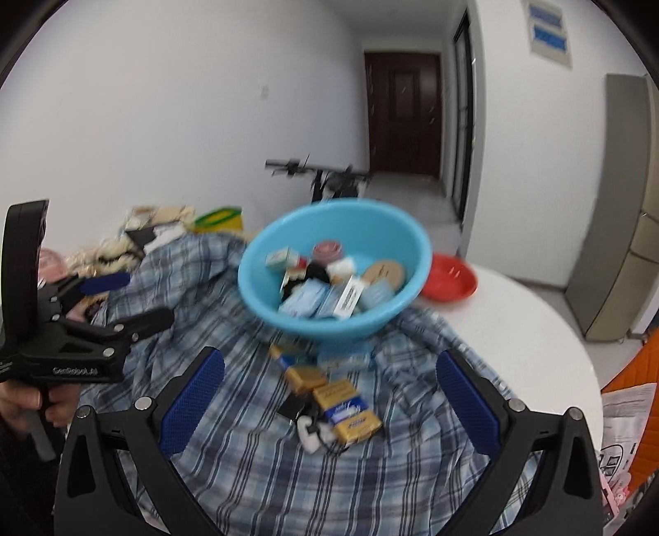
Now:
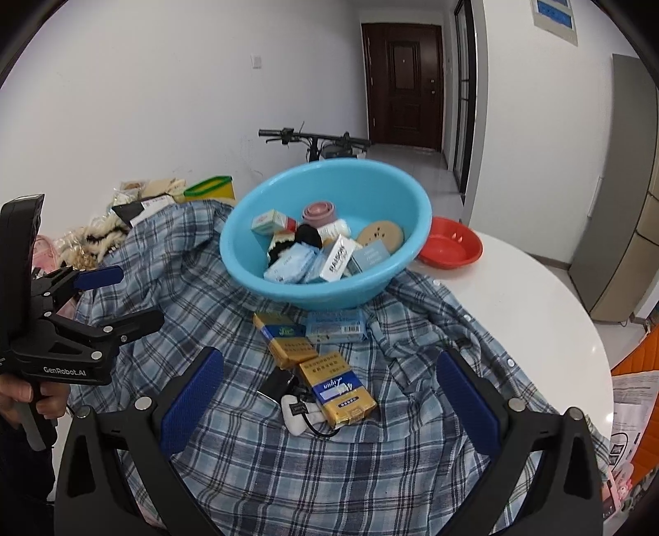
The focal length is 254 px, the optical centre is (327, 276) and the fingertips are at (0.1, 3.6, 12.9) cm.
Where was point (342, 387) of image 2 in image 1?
[351, 409]
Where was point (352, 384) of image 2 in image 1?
[361, 406]
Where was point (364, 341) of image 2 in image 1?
[370, 370]
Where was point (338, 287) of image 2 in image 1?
[348, 322]
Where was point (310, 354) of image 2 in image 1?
[322, 381]
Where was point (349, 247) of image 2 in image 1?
[358, 288]
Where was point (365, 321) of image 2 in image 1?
[370, 352]
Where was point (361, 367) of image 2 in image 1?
[367, 392]
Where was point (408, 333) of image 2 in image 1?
[409, 362]
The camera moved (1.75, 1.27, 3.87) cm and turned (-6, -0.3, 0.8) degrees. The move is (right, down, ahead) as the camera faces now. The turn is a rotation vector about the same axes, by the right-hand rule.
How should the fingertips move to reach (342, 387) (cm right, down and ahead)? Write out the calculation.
In image 1: (351, 409)
Lens distortion: too large to triangulate
Depth ≈ 26.2 cm
Right of the camera ≈ 1.6 cm
Down from the camera ≈ 12.3 cm
From the fingertips = (right, down, depth) - fingertips = (1.6, 12.3, 26.2) - (0.1, 3.6, 12.9) = (1.5, 8.7, 13.3) cm
Between the fingers? no
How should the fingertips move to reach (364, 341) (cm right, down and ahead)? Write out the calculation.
In image 1: (370, 370)
Lens distortion: small
With the camera's turn undone = (370, 370) rotated by (6, 0.3, -0.8) degrees = (371, 340)
Disparity in x = 371 - 364 = 7 px, too small to triangulate
Depth ≈ 32.8 cm
Right of the camera ≈ 4.9 cm
Down from the camera ≈ 8.7 cm
From the fingertips = (right, down, depth) - fingertips = (4.9, 8.7, 32.8) - (0.1, 3.6, 12.9) = (4.8, 5.1, 19.9) cm
Between the fingers? no
